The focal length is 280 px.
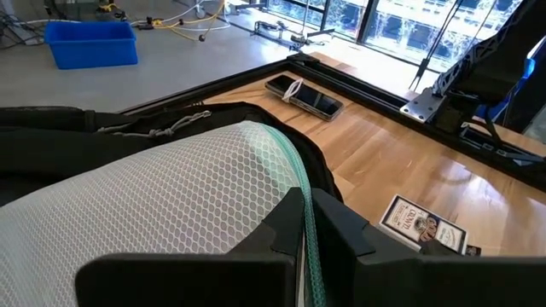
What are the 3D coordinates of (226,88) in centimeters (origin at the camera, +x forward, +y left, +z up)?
(56.1, 10.0, 13.8)

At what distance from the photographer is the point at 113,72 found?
206.0cm

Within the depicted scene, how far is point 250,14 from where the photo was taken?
11.447 feet

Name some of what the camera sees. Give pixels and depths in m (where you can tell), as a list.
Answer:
- white mesh pouch (153, 209)
- blue bin (91, 43): 2.003 m
- wooden table (376, 162): 0.442 m
- black backpack (77, 127)
- small printed box (420, 223): 0.328 m

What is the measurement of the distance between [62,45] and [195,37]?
121.4 cm

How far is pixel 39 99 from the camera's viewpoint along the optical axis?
169.8cm

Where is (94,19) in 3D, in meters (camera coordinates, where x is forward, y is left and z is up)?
(2.586, 1.719, 1.298)

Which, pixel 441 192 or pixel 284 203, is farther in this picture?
pixel 441 192

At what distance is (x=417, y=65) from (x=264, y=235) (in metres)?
3.396

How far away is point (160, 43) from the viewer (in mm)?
2615

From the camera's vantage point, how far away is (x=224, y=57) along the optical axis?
254.2 centimetres

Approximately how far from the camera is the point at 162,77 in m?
2.111

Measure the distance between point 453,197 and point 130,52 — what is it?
242.0cm

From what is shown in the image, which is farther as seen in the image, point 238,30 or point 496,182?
point 238,30

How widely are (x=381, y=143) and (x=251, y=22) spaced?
3335 mm

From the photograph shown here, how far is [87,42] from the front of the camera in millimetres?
1984

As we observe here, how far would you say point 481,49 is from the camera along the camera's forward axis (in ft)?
1.375

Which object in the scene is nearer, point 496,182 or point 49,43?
point 496,182
